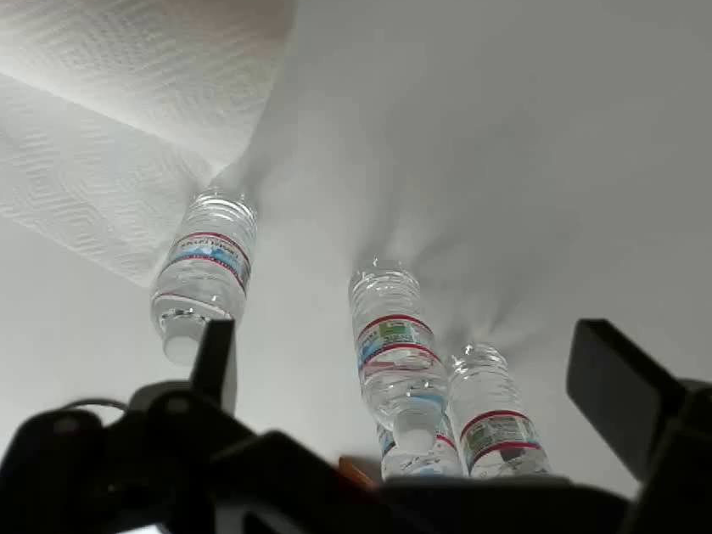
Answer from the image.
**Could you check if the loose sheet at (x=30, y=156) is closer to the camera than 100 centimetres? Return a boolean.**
true

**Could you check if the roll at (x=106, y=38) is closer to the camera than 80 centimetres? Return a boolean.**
true

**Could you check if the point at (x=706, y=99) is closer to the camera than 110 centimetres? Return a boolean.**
true

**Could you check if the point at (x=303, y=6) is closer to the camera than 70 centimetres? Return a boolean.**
true

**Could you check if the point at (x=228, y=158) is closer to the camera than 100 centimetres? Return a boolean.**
true

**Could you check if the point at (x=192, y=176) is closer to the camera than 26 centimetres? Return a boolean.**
false

